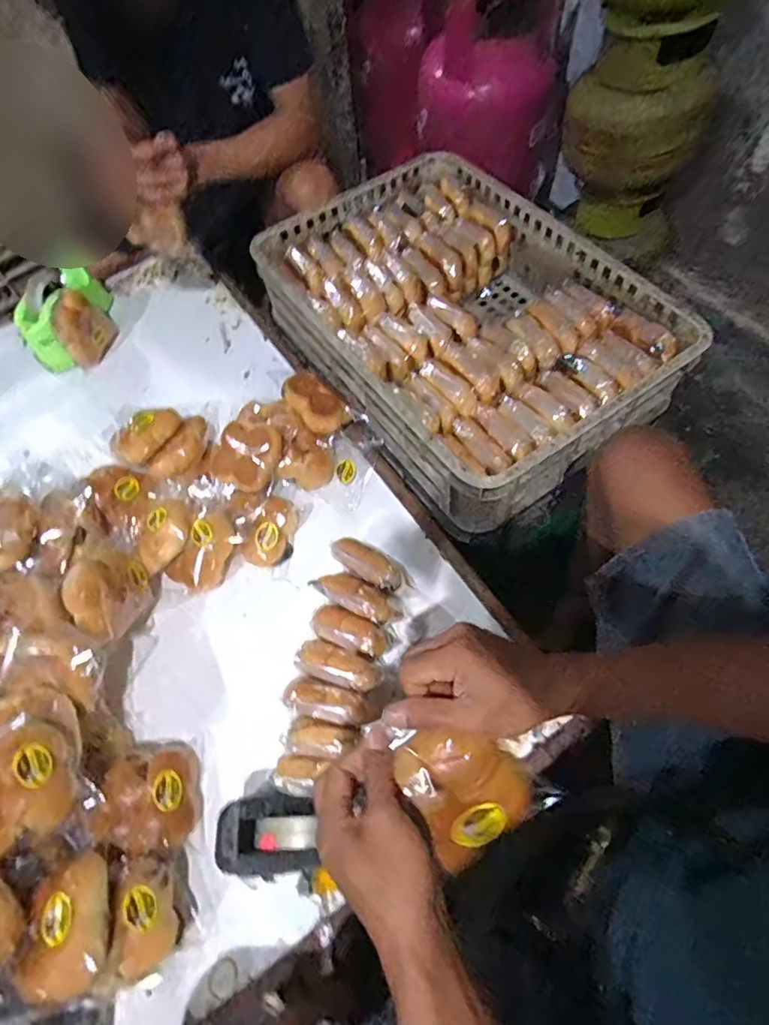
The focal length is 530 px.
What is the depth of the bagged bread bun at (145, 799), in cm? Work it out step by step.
Edges: (90, 813), (201, 813)
Physical size ≈ 13.3 cm
Size in the image = 201 − 90 = 111 px
Distance from the camera = focal length × physical size / size in the image = 530 × 13.3 / 111 = 63.5 cm
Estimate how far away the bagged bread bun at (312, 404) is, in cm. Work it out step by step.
Edges: (291, 376), (339, 430)
Physical size ≈ 11.1 cm
Size in the image = √((339 − 291)² + (430 − 376)²) = 72 px
Distance from the camera = focal length × physical size / size in the image = 530 × 11.1 / 72 = 81.7 cm
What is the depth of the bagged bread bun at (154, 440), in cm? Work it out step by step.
Edges: (111, 443), (208, 443)
Physical size ≈ 15.3 cm
Size in the image = 208 − 111 = 97 px
Distance from the camera = focal length × physical size / size in the image = 530 × 15.3 / 97 = 83.6 cm
